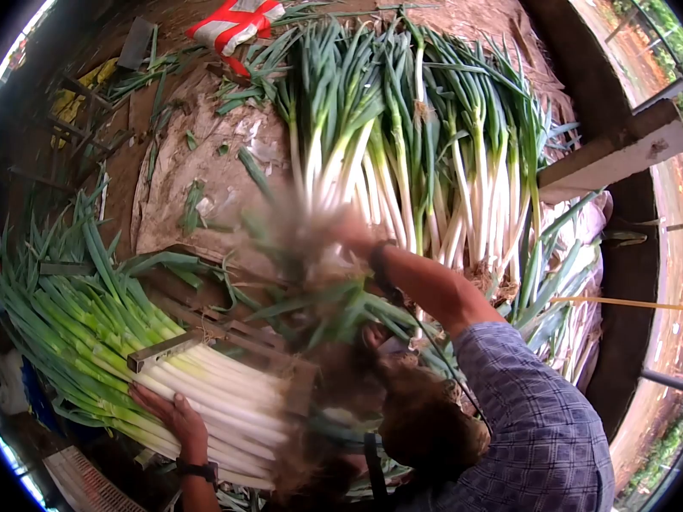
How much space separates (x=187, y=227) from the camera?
721 mm

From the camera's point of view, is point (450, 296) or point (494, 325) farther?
point (450, 296)

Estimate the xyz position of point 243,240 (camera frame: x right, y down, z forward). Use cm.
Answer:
(-28.0, -4.2, 71.5)

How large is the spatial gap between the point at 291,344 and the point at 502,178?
0.726 metres

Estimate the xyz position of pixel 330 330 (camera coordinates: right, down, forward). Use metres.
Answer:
(-0.031, 0.199, 0.677)

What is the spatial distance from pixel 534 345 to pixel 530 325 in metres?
0.121

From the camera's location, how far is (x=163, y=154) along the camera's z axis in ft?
2.355

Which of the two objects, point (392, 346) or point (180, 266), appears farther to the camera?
point (180, 266)

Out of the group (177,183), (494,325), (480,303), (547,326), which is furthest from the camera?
(177,183)

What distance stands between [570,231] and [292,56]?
1141 mm

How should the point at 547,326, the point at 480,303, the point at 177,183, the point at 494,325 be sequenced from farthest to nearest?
1. the point at 177,183
2. the point at 547,326
3. the point at 480,303
4. the point at 494,325

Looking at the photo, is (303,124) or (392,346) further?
(303,124)

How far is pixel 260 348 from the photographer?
530mm

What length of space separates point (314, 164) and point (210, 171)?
1.223 ft

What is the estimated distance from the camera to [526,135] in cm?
53.3

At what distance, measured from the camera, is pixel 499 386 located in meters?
0.194

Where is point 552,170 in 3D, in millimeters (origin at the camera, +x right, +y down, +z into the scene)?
(533, -211, 476)

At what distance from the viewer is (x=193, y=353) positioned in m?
0.455

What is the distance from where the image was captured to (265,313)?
2.286ft

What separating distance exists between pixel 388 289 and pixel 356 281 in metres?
0.171

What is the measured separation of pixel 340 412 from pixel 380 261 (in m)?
0.526

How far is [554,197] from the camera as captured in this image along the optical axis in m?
0.548

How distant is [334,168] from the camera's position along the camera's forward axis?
65.4cm
